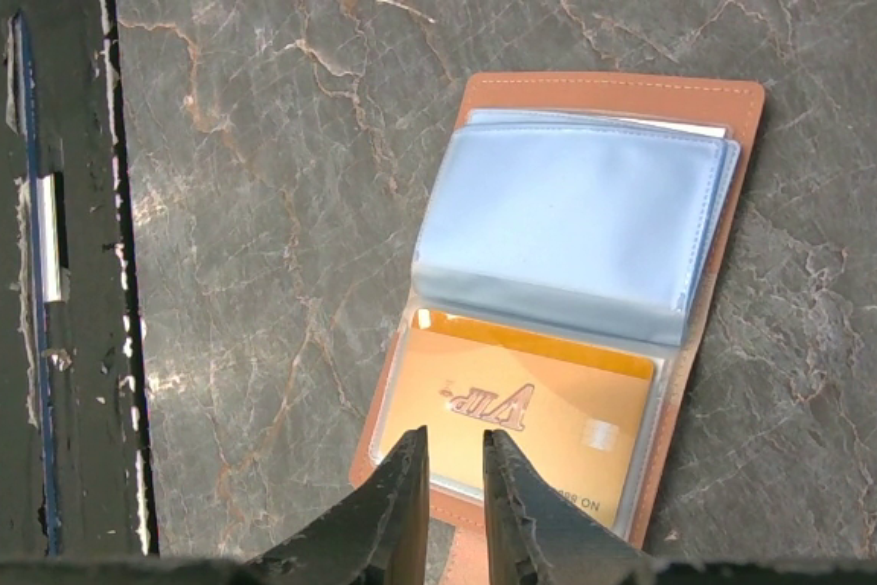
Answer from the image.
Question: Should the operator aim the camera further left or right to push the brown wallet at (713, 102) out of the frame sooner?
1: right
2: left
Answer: 2: left

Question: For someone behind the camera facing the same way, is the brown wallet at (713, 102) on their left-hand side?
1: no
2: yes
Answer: 1: no

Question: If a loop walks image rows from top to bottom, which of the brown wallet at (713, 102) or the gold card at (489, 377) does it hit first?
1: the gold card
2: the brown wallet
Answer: 2: the brown wallet

